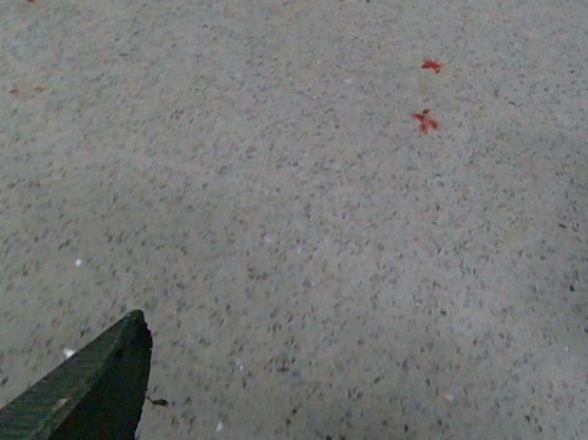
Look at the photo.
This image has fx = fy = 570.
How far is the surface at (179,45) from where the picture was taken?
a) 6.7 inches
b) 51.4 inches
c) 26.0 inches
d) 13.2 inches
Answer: d) 13.2 inches
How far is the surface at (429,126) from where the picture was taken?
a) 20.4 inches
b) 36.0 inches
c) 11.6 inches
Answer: c) 11.6 inches
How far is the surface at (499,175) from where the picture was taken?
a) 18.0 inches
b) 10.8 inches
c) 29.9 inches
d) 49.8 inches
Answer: b) 10.8 inches
